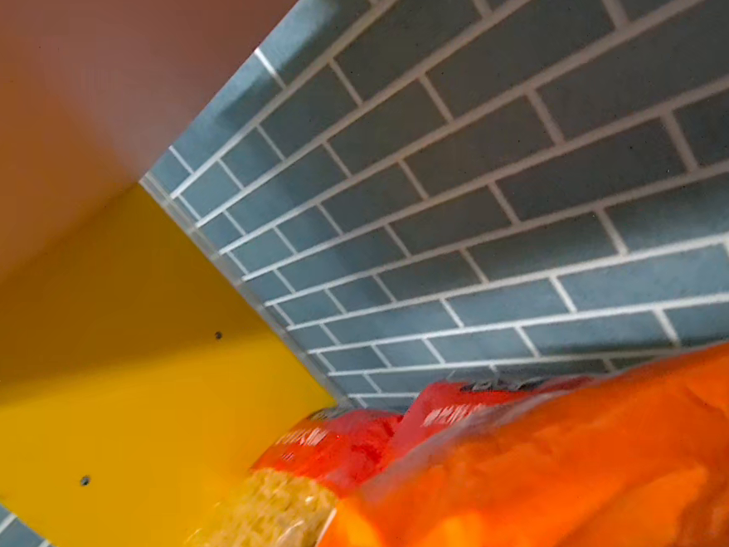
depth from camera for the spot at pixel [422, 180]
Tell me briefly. Approximately 0.417 m.
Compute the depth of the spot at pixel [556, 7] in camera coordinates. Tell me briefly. The depth is 0.275 m.
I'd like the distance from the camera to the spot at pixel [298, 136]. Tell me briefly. It's 0.467 m away.
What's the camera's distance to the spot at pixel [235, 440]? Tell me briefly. 0.473 m from the camera.
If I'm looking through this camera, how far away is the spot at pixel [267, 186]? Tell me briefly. The depth is 0.543 m.
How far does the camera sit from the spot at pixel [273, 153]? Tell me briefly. Depth: 0.503 m.
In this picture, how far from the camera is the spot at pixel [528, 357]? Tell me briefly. Roughly 0.485 m from the viewpoint.
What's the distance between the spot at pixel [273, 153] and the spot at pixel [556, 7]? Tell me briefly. They're about 0.289 m apart.
